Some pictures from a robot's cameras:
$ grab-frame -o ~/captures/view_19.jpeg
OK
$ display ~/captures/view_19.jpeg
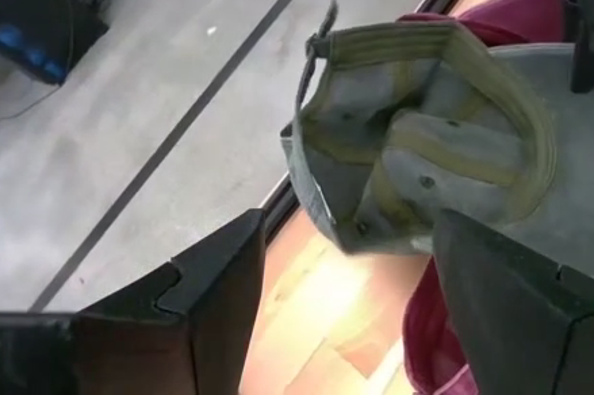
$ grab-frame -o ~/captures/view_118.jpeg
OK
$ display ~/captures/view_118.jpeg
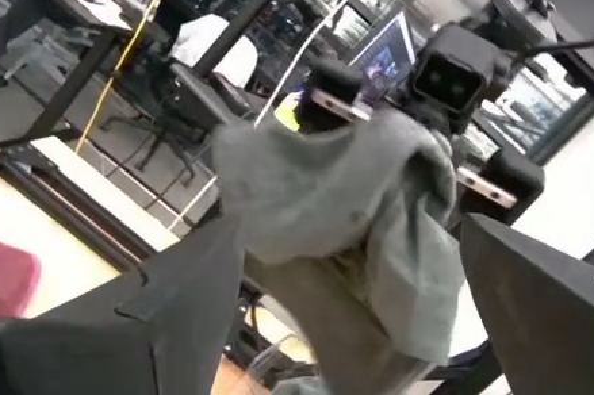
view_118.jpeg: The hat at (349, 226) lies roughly 14.0 cm from the fingertips.
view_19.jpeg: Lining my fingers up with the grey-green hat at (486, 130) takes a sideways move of 12.0 cm right.
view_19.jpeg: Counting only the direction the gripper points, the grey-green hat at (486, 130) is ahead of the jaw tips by 22.0 cm.
